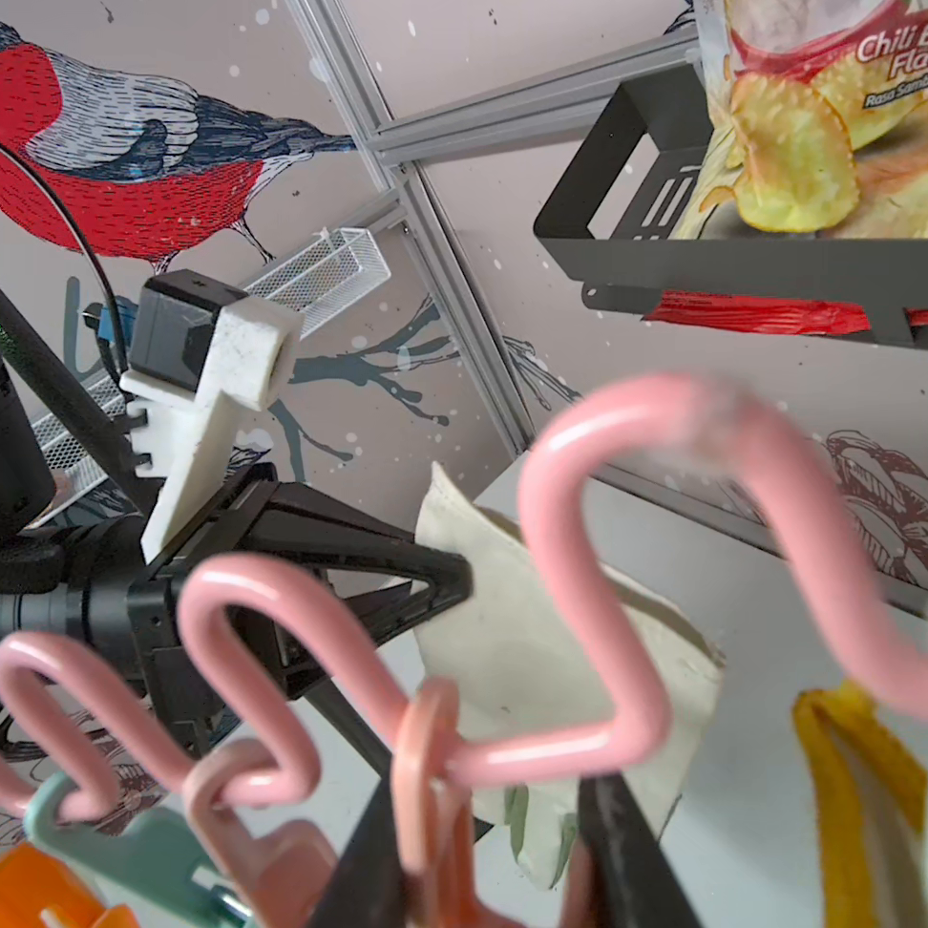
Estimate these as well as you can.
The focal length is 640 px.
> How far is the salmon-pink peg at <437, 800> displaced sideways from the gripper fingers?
Left: 8 mm.
